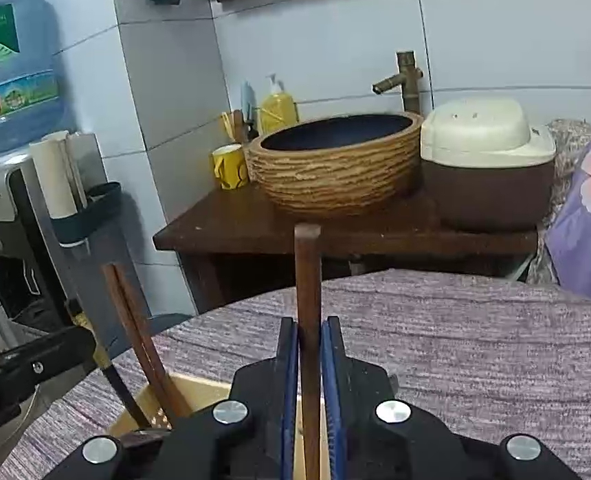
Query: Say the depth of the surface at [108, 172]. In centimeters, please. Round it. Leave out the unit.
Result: 97
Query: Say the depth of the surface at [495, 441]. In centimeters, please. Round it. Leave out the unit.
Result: 31
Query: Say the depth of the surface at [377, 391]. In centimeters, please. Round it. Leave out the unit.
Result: 9
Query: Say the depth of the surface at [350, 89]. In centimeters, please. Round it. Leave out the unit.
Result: 107
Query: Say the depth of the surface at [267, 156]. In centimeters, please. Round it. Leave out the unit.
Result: 78
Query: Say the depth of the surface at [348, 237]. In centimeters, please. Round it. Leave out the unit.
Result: 73
